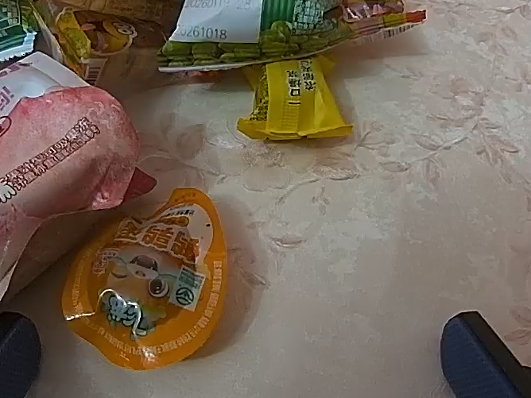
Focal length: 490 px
Suppose a robot labels objects in order along a horizontal pass, and the yellow bar at (296, 102) gets an earlier label than the orange jelly cup at (149, 280). Did it start at the right or left? right
To stop the orange jelly cup at (149, 280) from being pushed sideways into the pouch at (5, 185), which side of the orange jelly cup at (149, 280) should a stopper go on, left or right, as the camera sees it? left
For a vector drawn from the pouch at (5, 185) to the yellow bar at (296, 102) in image coordinates, does its horizontal component point left or right? right
